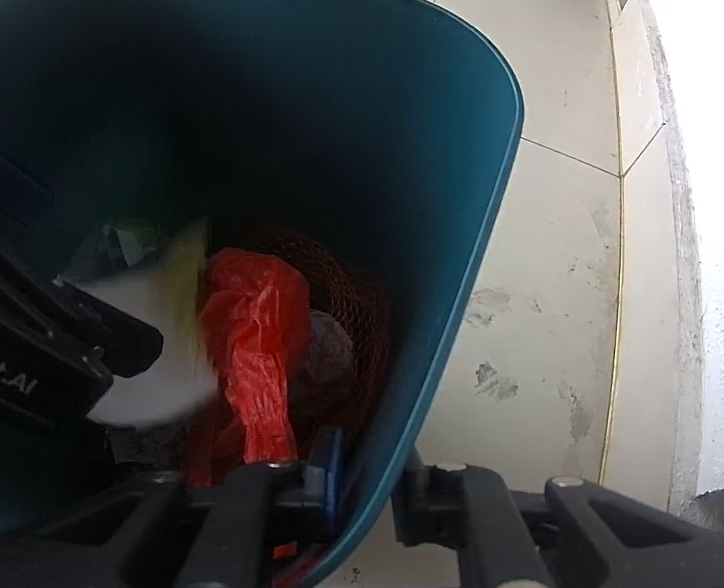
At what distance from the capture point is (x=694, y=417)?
1.127 feet

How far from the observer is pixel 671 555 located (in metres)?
0.06

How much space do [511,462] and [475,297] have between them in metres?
0.15

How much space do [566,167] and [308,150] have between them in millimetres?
408

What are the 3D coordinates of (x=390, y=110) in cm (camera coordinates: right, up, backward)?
(1.2, 8.0, -22.1)

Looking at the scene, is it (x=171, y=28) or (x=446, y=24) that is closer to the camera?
(x=446, y=24)

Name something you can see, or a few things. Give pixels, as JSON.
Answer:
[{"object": "red plastic bag", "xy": [255, 329]}]

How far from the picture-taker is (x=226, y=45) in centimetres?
22.6

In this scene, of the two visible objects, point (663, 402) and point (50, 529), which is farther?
point (663, 402)

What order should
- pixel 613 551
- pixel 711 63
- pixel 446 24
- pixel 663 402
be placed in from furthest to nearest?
pixel 711 63, pixel 663 402, pixel 446 24, pixel 613 551

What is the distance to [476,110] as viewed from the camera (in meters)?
0.18

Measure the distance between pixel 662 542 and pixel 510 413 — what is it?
36.9 cm

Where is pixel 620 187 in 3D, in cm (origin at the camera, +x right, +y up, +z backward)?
(30.3, 12.8, -56.7)

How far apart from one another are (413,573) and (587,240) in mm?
370

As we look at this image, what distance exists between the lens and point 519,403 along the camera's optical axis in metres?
0.43

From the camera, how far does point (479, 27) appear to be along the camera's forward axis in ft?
2.21

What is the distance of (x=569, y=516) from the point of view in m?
0.07

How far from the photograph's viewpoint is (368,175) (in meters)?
0.26
